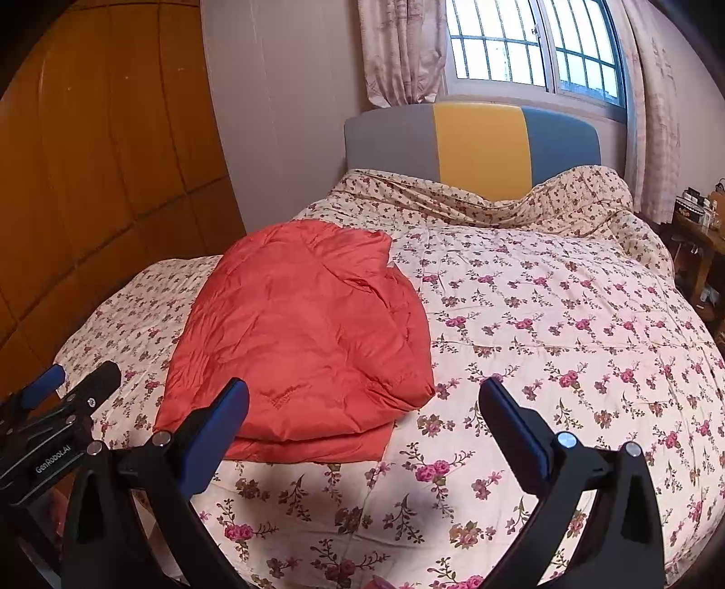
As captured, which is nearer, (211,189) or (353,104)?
(353,104)

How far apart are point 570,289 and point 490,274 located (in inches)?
5.90

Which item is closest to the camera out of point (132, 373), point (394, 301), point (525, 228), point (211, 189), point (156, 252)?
point (394, 301)

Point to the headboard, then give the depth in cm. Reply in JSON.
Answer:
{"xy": [563, 147], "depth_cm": 78.2}

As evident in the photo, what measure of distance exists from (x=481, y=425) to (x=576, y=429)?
0.109 meters

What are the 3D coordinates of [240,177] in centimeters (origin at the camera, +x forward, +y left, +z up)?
(157.7, 80.1, 82.7)

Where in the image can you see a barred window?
(520, 45)

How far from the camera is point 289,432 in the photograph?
0.190 m

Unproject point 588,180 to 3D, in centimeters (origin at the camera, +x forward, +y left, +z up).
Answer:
(76.6, -90.9, 49.9)

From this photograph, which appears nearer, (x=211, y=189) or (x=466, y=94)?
(x=466, y=94)

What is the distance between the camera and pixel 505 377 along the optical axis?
0.279m

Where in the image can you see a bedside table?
[698,236]

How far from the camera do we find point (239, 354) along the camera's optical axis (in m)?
0.217

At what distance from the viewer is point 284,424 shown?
189 millimetres

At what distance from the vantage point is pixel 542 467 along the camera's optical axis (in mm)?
56

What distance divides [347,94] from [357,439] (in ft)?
4.876

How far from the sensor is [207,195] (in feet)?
4.664

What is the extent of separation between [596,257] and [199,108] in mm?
2053

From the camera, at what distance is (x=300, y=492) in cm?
20.1

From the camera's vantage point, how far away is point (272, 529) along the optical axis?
171 millimetres
